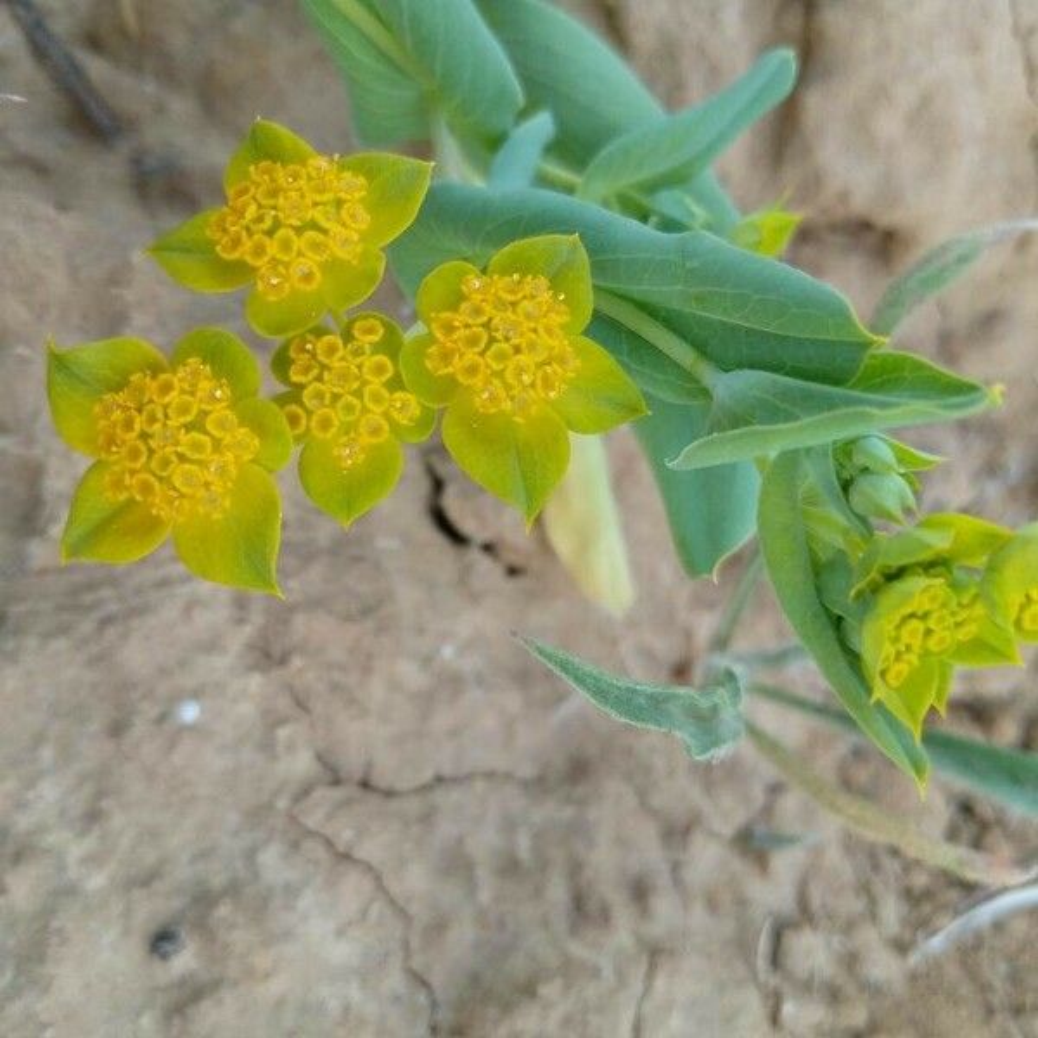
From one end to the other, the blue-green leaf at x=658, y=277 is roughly 4 cm.
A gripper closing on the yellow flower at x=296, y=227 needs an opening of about 2 cm.
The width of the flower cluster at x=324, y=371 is 4 cm.
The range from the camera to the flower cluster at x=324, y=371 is 14 cm.
